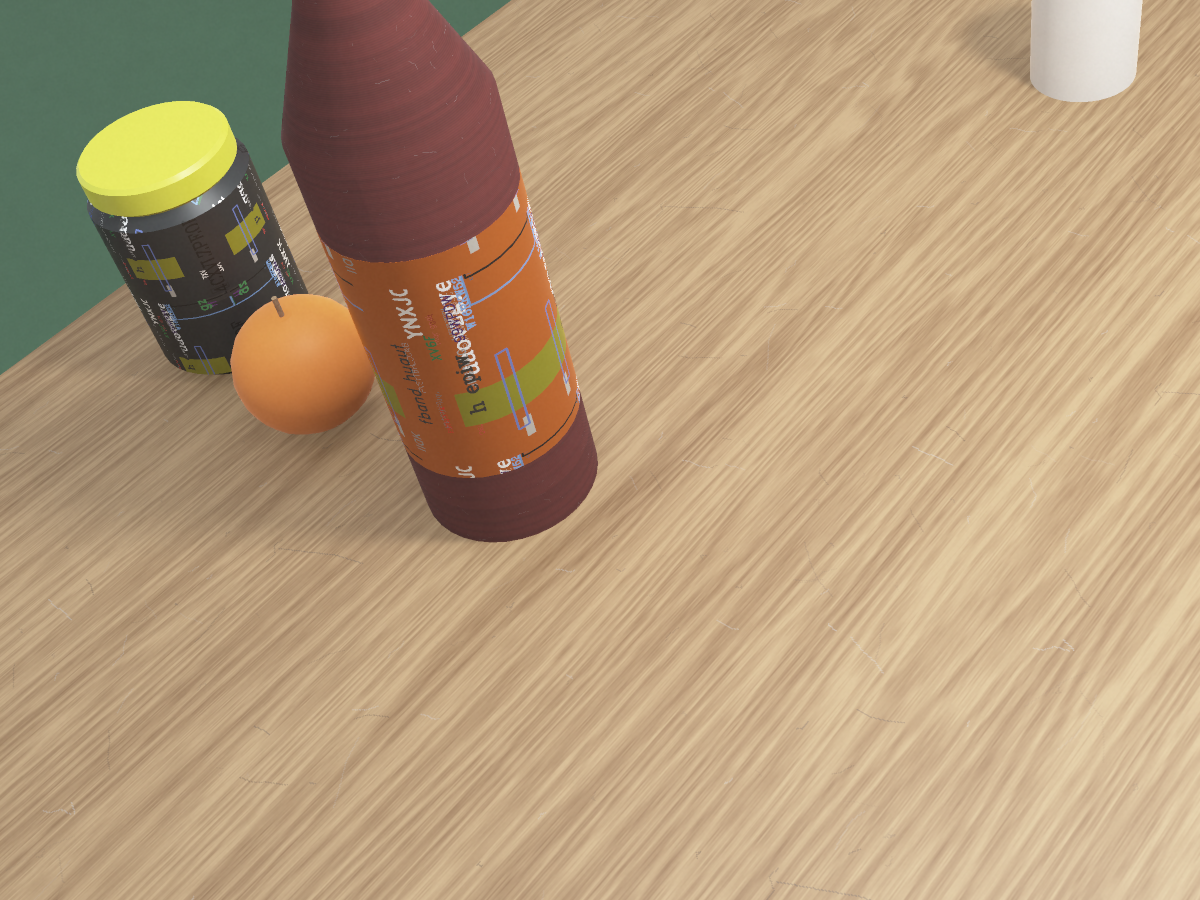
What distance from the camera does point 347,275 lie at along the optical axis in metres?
0.518

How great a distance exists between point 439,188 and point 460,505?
0.510 ft

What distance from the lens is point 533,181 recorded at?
2.559 feet

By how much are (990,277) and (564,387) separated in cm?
21.5

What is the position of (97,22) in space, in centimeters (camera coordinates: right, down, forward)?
(-103.3, -87.9, 301.8)

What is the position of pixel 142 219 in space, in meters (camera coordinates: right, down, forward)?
(-0.201, -0.102, 0.647)

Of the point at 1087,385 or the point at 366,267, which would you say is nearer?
the point at 366,267

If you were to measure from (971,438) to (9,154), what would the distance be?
2511 millimetres

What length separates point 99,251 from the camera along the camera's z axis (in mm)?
2437

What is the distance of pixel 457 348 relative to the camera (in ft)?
1.739

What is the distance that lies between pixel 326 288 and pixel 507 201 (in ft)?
0.859

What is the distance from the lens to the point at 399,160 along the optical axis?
0.474 m

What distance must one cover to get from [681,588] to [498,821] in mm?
117

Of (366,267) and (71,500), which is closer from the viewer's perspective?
(366,267)

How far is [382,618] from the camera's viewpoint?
23.26 inches

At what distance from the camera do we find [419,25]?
468 millimetres

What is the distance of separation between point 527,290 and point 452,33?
0.097 meters

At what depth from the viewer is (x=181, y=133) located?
2.165ft

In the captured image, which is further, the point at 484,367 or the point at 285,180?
the point at 285,180

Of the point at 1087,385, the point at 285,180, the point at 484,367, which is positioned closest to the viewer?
the point at 484,367

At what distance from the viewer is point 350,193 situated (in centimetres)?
48.2

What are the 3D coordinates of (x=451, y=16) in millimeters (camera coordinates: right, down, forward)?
(-279, -815, 2762)

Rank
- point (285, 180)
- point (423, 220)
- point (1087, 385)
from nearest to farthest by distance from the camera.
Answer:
point (423, 220), point (1087, 385), point (285, 180)
